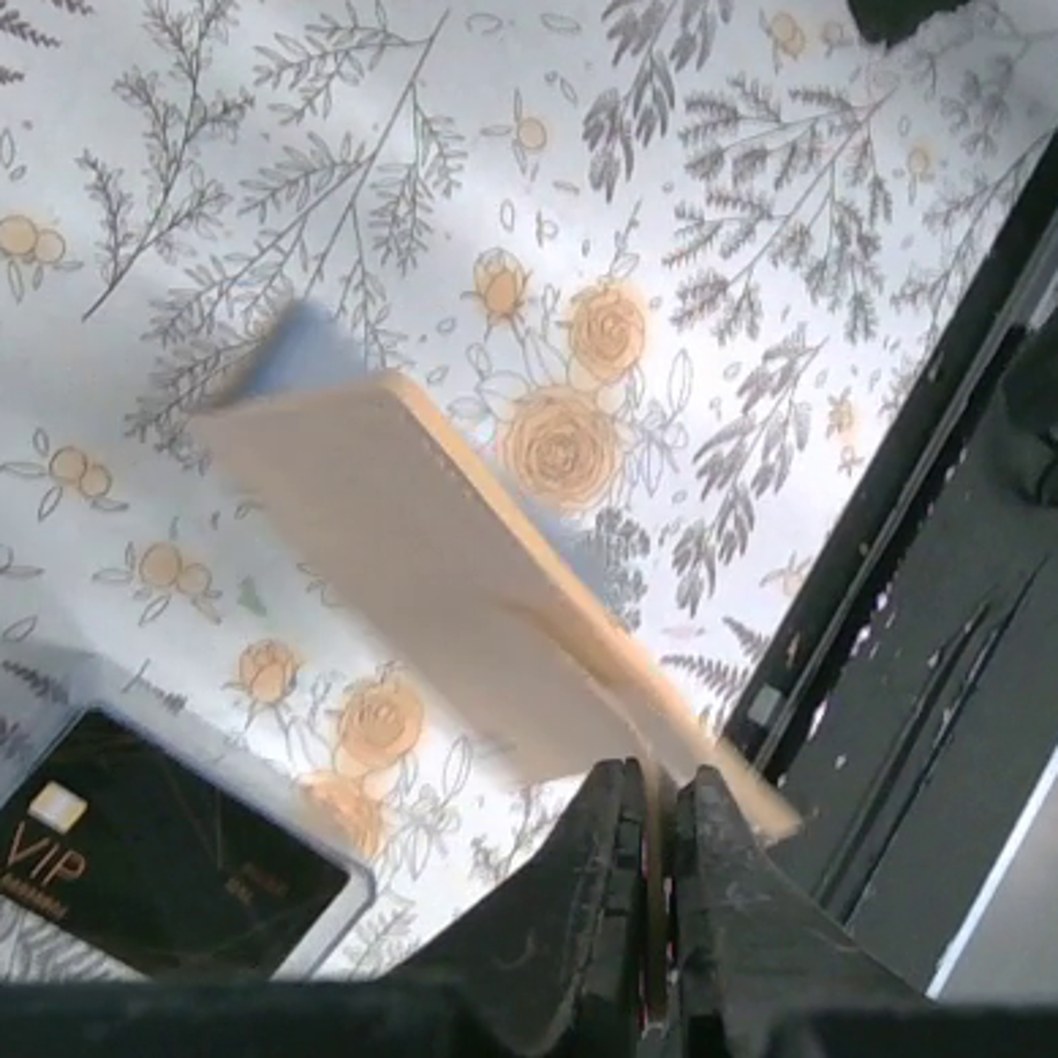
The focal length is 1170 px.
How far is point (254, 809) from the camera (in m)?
0.316
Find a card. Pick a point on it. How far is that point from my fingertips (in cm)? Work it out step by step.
Where the fingertips would meet: pixel (657, 788), depth ≈ 14.9 cm
Card: pixel (121, 847), depth ≈ 30.4 cm
Ahead = object depth − fingertip depth = 30.4 − 14.9 = 15.5 cm
Right of the fingertips ≈ -14.2 cm
Down from the fingertips ≈ 3.5 cm
Straight-line distance = √(ahead² + right² + down²) = √(15.5² + (-14.2)² + 3.5²) = 21.3 cm
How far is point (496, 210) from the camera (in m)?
0.363
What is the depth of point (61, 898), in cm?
30.0
